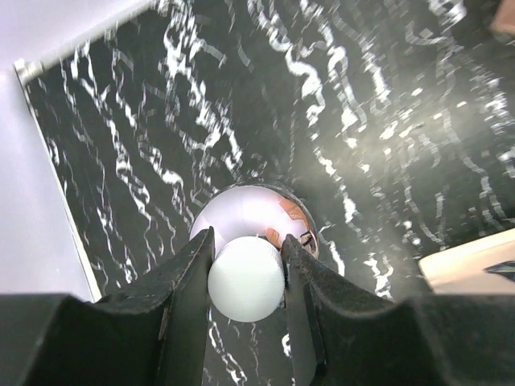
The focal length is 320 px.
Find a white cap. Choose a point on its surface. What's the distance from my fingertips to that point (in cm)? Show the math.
Where the fingertips would meet: pixel (247, 235), depth: about 14.9 cm
White cap: pixel (245, 281), depth: about 12.1 cm
Ahead = object depth - fingertip depth = 12.1 - 14.9 = -2.8 cm
Right of the fingertips: about 0.0 cm
Down from the fingertips: about 1.4 cm
Straight-line distance = sqrt(ahead^2 + right^2 + down^2) = sqrt((-2.8)^2 + 0.0^2 + 1.4^2) = 3.1 cm
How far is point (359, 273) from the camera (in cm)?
38.5
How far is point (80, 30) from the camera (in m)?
0.451
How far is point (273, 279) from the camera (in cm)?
12.1
